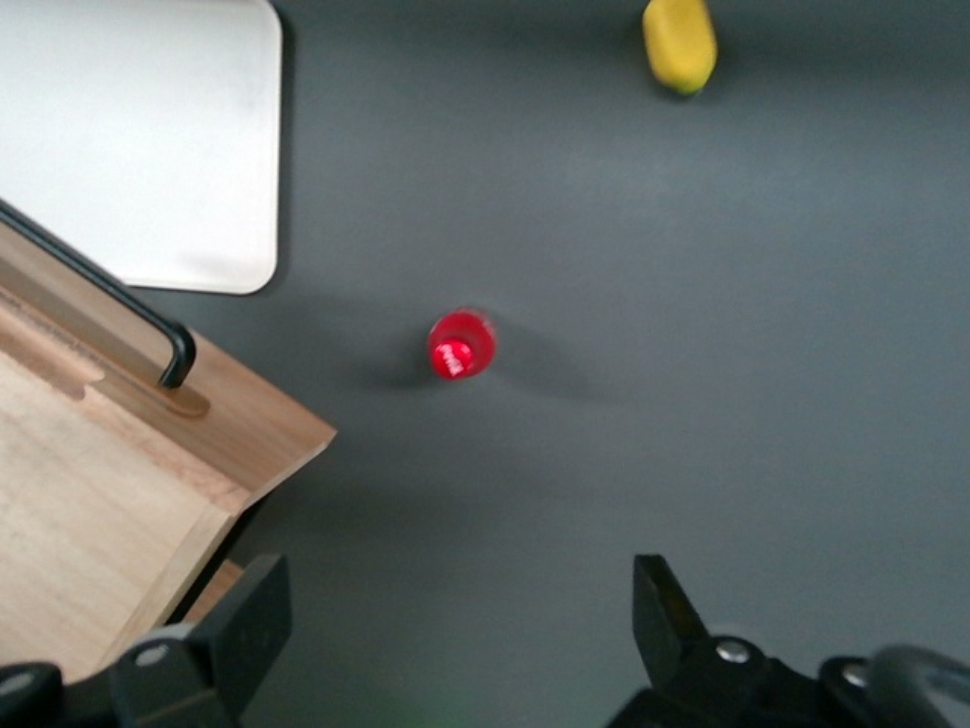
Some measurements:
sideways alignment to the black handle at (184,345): Left by 150 mm.
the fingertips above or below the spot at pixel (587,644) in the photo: Above.
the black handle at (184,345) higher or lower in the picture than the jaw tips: Higher.
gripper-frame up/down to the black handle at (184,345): Up by 44 mm.
